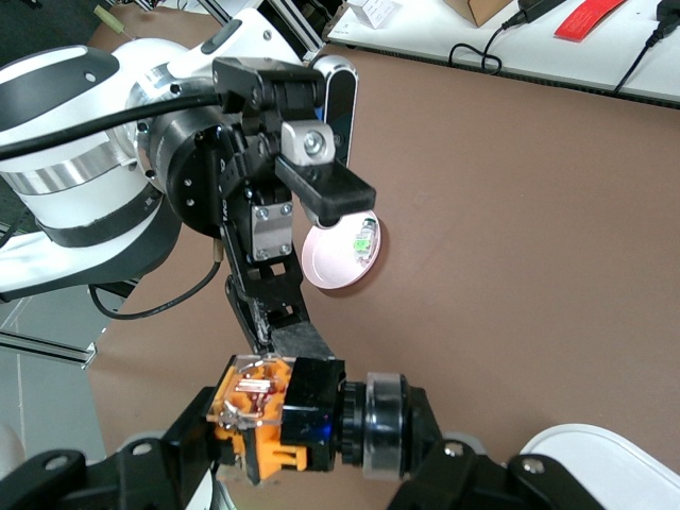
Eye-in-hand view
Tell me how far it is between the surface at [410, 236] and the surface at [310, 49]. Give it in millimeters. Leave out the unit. 763
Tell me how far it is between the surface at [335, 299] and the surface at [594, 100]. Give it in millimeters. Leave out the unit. 551
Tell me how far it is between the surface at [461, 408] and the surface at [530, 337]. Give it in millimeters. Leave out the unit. 139
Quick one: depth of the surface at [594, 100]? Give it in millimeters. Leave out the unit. 656
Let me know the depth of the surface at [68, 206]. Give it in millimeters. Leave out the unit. 266
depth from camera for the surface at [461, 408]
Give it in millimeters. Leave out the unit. 579
